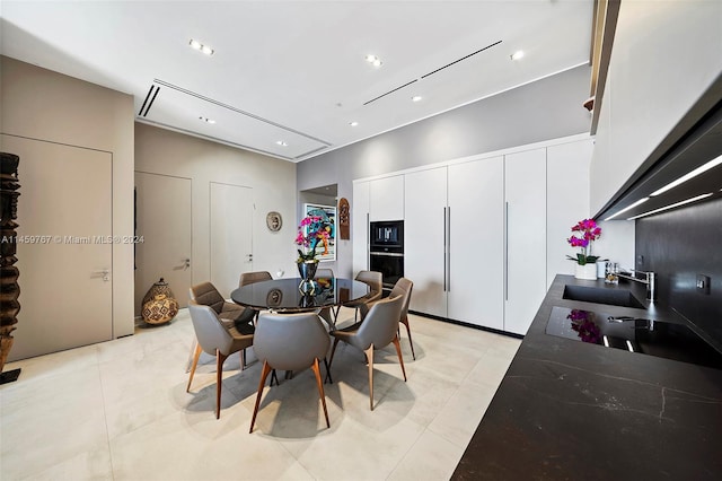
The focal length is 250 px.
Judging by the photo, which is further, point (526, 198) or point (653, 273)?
point (526, 198)

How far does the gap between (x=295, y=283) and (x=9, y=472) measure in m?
2.22

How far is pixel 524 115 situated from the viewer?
10.5 feet

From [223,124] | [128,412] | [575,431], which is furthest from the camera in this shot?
[223,124]

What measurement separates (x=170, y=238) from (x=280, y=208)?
7.45 ft

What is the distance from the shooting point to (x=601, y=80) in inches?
57.9

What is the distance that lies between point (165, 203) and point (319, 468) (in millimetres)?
4708

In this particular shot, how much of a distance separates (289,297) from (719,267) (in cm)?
263

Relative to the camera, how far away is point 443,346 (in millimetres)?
2994

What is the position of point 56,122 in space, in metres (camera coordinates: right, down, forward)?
(-3.54, -1.37, 2.94)

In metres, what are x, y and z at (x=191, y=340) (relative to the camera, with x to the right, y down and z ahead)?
(-2.22, 1.31, 3.30)

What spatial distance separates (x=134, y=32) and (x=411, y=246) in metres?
3.96

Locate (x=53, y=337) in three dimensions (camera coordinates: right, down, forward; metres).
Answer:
(-3.55, 1.11, 2.91)

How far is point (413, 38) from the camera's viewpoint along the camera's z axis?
244 centimetres

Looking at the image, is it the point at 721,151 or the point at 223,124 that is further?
the point at 223,124

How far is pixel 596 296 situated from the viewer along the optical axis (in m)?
2.18

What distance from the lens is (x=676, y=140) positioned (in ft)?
1.66

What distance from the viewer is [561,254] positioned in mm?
2873

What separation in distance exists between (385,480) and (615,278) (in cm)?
269

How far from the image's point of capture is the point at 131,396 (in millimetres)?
2121

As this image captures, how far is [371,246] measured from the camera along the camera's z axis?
15.4 ft

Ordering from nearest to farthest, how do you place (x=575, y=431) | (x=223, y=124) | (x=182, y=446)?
(x=575, y=431) < (x=182, y=446) < (x=223, y=124)
